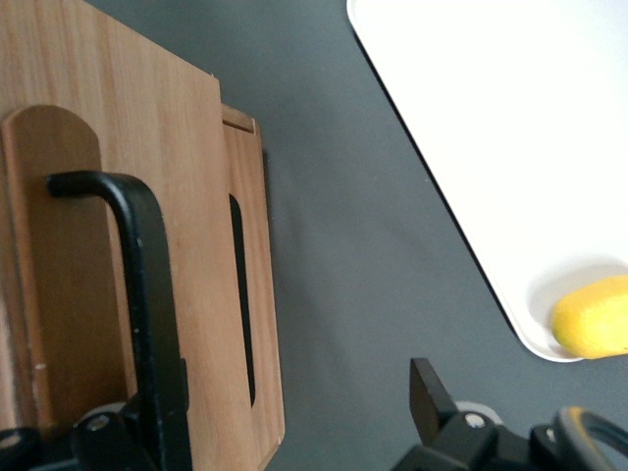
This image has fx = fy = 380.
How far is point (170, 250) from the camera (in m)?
0.182
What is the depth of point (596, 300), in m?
0.279
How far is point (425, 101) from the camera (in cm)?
33.7
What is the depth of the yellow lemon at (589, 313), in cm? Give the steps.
Physical size ~ 5.5 cm
Edges: (589, 285), (589, 358)
Size in the image = 358 - 285 = 73 px
Depth = focal length * physical size / size in the image = 380 * 5.5 / 73 = 28.6 cm
